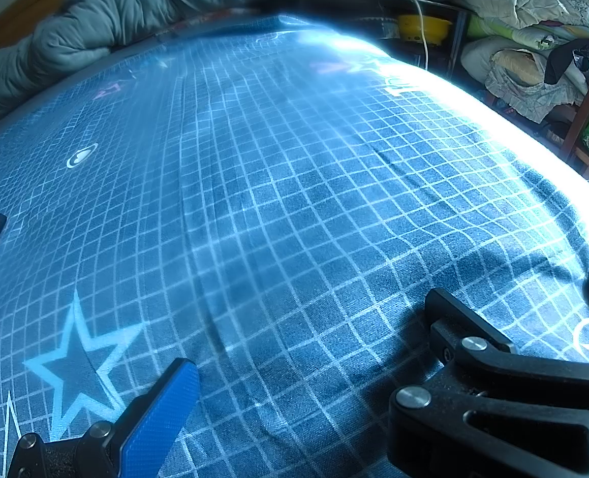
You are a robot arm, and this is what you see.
> In terms of distance from the camera, does the surface at x=313, y=290 exceed the surface at x=227, y=439?
Yes
> Which of the surface at x=209, y=473 or the surface at x=215, y=102 is the shorter distance from the camera?
The surface at x=209, y=473
> Camera-to-surface at x=351, y=474 range?
6.7 cm
